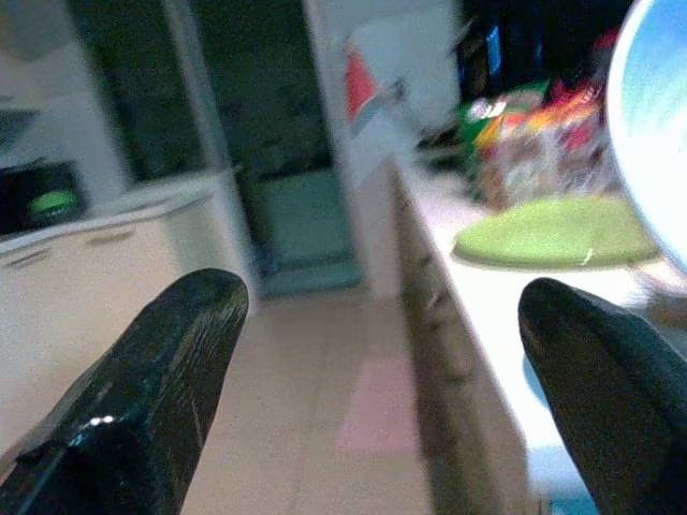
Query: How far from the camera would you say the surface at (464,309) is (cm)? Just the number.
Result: 36.2
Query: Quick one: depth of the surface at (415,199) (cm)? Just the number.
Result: 86.8
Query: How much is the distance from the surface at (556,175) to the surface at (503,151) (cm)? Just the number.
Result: 7.7
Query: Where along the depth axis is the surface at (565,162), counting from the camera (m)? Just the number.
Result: 0.573
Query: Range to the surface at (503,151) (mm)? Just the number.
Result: 576
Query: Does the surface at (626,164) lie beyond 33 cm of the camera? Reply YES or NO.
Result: NO
